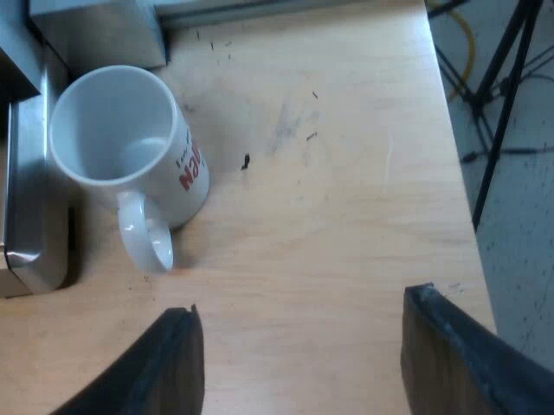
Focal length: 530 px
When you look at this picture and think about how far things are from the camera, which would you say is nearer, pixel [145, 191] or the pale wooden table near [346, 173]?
It's pixel [145, 191].
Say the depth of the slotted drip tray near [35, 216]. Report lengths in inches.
Depth: 14 in.
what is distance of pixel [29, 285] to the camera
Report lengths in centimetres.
Pixel [29, 285] sits about 37 cm away.
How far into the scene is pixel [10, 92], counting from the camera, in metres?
0.38 m.
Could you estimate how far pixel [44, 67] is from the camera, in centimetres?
39 cm from the camera.
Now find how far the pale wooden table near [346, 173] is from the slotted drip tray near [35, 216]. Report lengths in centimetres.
They're about 22 cm apart.
